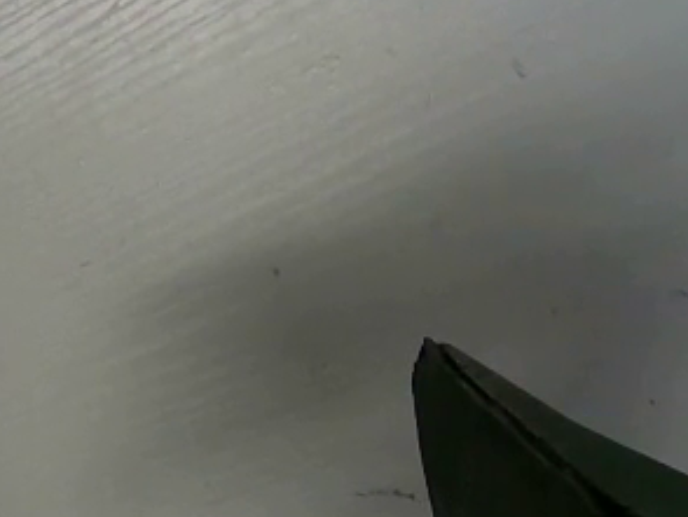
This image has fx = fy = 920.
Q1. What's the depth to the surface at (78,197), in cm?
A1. 23

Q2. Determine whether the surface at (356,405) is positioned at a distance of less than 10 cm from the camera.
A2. No

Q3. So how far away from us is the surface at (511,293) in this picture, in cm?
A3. 23

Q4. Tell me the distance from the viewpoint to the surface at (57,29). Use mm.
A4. 220

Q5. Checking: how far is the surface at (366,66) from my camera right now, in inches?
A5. 9

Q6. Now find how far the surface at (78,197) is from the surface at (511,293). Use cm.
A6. 11

